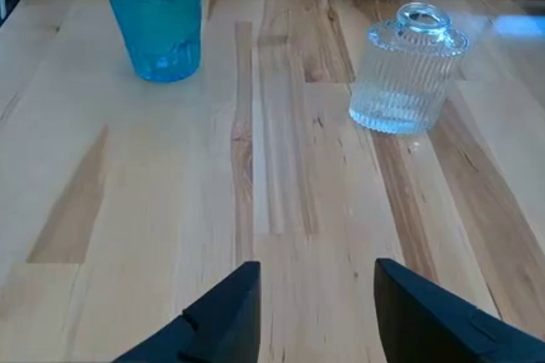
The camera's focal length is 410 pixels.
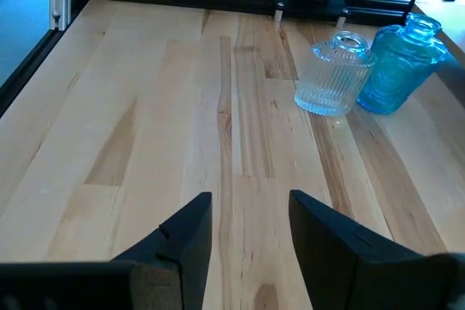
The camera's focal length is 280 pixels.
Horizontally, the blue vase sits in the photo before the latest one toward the left.
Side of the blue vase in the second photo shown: right.
